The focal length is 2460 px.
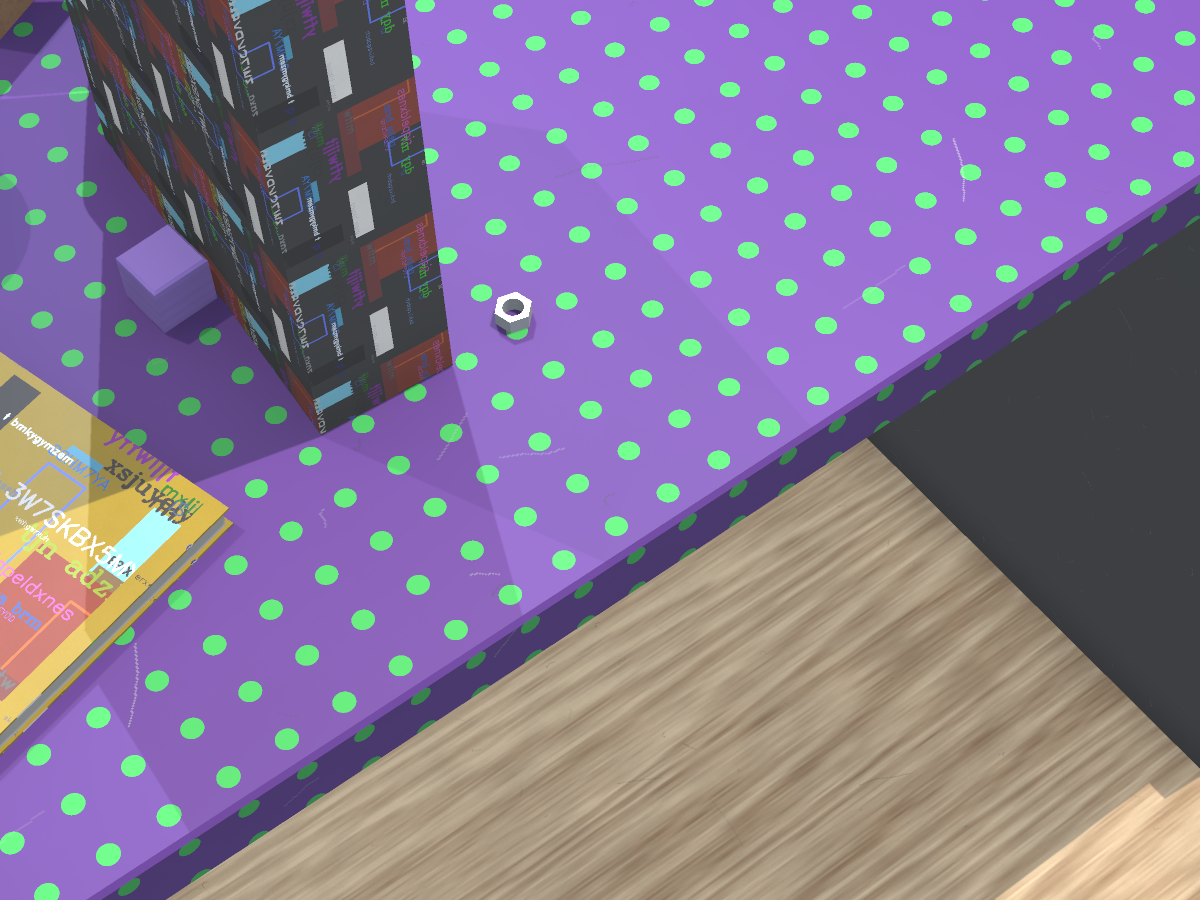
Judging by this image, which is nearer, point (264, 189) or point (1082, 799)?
point (264, 189)

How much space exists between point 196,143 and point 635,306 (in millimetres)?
182

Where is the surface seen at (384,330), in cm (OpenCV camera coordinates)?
(-7.7, -4.3, 88.1)

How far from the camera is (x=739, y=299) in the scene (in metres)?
0.935

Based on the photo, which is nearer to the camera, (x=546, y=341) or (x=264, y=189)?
(x=264, y=189)

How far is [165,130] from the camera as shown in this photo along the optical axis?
34.78 inches

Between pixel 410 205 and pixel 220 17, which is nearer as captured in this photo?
pixel 220 17

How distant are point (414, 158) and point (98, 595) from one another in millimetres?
189

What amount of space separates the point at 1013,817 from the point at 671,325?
71.0 cm

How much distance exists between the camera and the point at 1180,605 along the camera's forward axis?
1467 mm

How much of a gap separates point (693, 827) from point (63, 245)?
2.346 feet

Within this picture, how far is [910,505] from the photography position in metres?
1.675

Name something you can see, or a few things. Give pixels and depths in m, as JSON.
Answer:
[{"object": "block", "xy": [166, 278], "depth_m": 0.917}]

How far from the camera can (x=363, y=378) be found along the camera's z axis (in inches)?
35.19

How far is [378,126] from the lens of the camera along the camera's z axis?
2.625 ft

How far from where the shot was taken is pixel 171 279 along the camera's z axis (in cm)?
91.7

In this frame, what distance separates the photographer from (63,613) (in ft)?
2.794

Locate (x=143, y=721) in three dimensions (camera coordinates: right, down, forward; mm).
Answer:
(-155, 92, 839)
